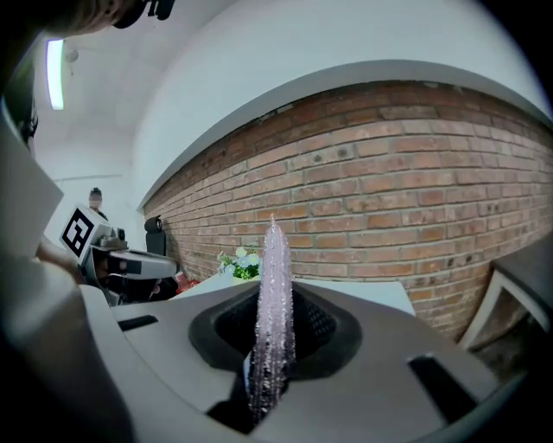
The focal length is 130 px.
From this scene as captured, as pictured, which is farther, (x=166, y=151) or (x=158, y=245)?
(x=158, y=245)

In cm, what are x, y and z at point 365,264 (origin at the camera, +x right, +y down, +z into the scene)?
(30.1, 15.5, 39.2)

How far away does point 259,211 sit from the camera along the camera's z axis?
55.6cm

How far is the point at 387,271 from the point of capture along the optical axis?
357 millimetres

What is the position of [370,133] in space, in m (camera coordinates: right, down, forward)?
(0.296, -0.276, 0.324)

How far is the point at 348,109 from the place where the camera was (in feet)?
1.10

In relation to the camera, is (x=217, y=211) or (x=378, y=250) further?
(x=217, y=211)

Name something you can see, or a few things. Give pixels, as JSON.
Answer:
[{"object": "scrubber", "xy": [275, 285]}]

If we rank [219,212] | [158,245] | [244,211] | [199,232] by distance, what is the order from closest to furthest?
[244,211] → [219,212] → [199,232] → [158,245]

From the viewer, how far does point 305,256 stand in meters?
0.49

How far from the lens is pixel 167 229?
1.16m

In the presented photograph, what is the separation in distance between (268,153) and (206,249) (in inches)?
28.44

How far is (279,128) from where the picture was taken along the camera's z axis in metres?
0.46

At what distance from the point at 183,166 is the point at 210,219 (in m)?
0.50

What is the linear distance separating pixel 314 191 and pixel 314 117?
10.84 inches

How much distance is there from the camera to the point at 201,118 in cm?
45.5

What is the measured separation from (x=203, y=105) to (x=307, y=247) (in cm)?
77.9

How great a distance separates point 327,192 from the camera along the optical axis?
42.0cm
